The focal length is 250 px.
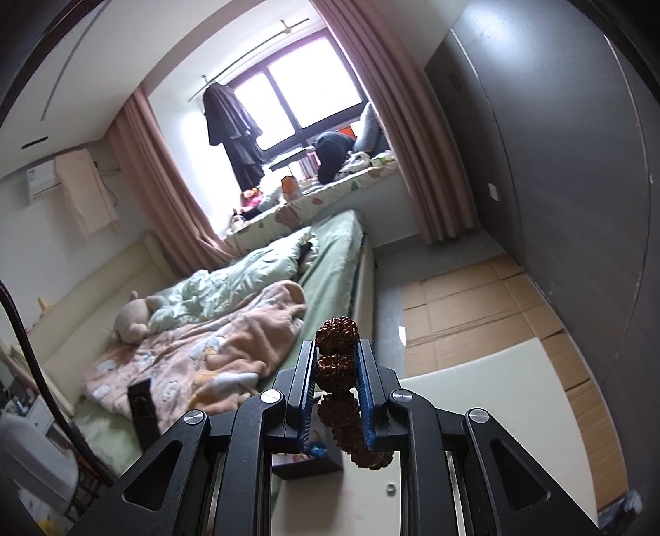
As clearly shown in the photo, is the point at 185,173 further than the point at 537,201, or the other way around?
the point at 185,173

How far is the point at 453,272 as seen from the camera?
1.314 metres

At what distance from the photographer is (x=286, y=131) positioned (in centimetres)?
233.9

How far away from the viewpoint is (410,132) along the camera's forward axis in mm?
1262

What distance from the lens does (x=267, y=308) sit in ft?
2.359

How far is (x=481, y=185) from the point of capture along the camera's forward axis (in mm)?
1222

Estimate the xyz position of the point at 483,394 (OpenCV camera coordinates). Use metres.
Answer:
(0.218, 0.160, 0.298)

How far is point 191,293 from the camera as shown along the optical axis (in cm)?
127.9

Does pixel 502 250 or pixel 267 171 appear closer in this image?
pixel 502 250

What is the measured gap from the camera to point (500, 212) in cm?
109.4

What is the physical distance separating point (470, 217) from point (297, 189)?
1256mm

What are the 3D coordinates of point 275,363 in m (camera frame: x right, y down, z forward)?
(-0.137, 0.188, 0.571)

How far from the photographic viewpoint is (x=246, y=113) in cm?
194.3

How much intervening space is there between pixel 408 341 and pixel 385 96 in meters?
1.339

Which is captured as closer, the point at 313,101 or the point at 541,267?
the point at 541,267

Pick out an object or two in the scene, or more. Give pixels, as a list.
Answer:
- knobbly seed bracelet (336,330)

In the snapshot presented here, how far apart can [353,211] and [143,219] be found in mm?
2113

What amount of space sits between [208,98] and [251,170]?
85.7cm
